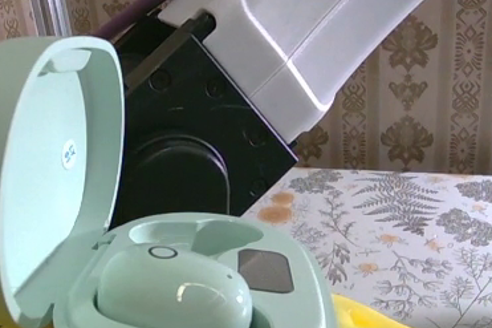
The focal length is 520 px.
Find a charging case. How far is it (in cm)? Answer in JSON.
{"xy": [33, 137], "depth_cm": 8.6}
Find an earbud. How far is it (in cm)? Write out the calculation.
Location: (175, 292)
Edge pixels: (104, 268), (250, 320)
Span in the image = √((250 − 104)² + (320 − 268)²) = 155 px
Physical span ≈ 2.2 cm
Distance from the camera = focal length × physical span ÷ span in the image = 520 × 2.2 ÷ 155 = 7.4 cm
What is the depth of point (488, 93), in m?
0.651
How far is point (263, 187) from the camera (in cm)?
17.1
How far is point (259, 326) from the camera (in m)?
0.074
